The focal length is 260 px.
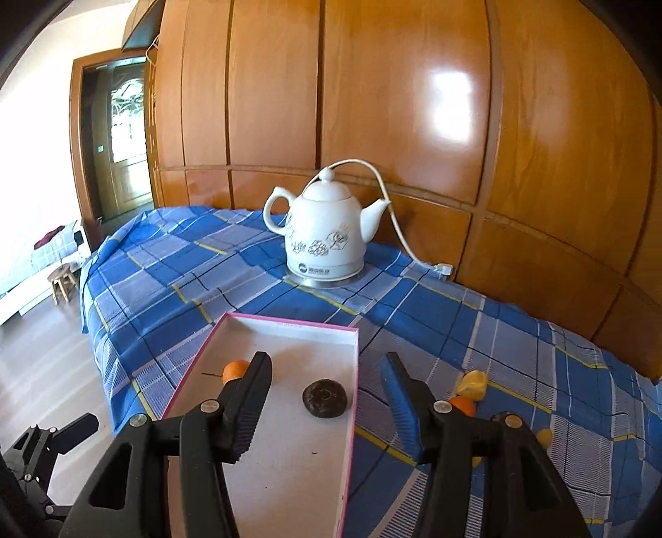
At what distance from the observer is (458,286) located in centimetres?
47.2

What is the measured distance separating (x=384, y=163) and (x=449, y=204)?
0.162 m

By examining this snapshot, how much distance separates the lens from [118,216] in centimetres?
295.1

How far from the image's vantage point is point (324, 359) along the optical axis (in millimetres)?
314

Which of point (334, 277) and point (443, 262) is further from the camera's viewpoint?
point (443, 262)

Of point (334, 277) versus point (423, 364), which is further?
point (334, 277)

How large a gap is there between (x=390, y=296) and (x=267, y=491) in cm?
35.1

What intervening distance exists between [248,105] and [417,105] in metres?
0.509

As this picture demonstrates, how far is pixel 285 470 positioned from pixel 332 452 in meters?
0.049

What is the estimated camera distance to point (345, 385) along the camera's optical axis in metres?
0.280

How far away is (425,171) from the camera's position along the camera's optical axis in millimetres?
440

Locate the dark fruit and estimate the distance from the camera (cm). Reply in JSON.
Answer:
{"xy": [324, 397], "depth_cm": 24.3}

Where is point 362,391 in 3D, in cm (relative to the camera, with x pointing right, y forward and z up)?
(4.3, 27.9, -11.9)

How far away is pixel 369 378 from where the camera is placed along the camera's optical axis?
0.964 feet

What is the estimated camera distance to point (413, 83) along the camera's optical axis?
351mm

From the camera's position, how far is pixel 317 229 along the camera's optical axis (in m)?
0.401

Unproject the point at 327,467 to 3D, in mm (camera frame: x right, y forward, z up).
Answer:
(2, 200, -170)

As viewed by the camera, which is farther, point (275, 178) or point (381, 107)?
point (275, 178)

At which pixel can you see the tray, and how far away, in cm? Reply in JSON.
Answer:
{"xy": [354, 360], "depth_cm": 28.3}

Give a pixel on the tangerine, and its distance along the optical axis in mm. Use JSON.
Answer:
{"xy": [235, 370], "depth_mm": 248}
